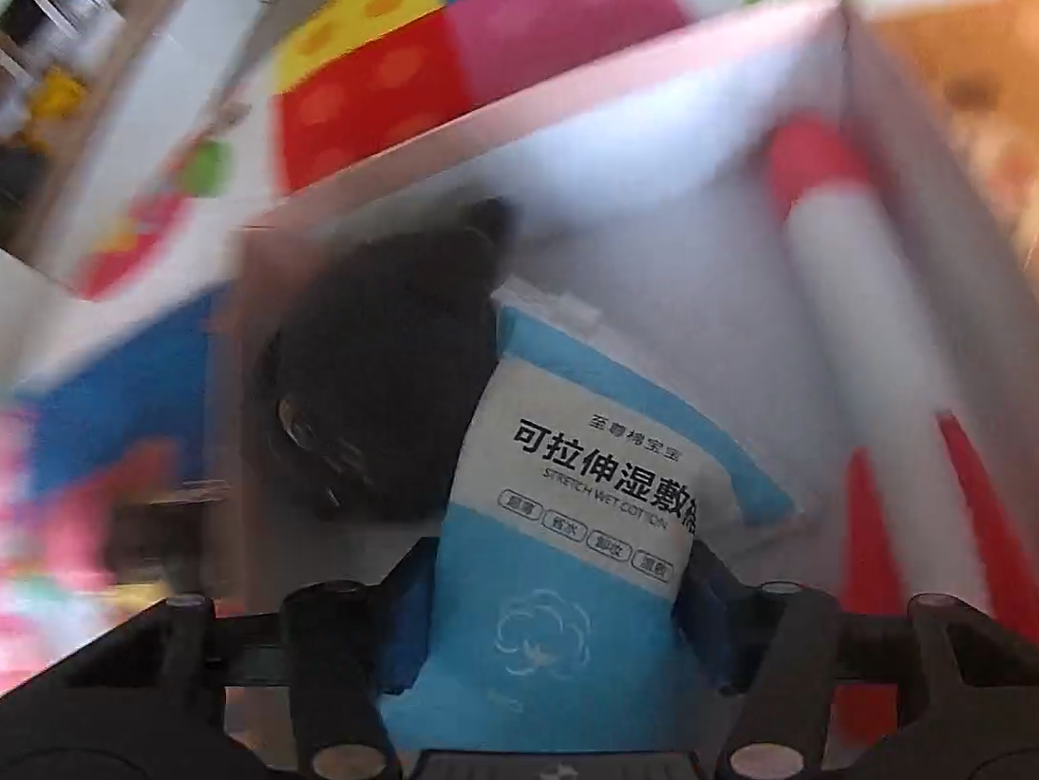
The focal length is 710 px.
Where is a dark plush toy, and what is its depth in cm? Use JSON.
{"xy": [370, 378], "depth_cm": 16.5}
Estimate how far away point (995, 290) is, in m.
0.14
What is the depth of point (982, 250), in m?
0.14
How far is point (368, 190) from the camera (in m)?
0.19
